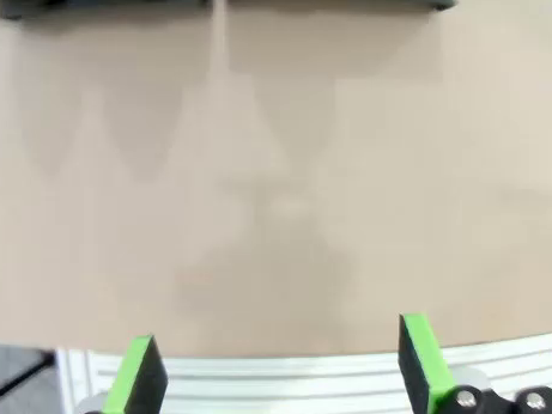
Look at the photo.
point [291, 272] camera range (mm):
408
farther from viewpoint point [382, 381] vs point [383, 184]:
point [382, 381]
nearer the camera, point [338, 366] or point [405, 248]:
point [405, 248]
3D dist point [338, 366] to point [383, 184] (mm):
273
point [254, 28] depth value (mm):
406
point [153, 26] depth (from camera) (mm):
403
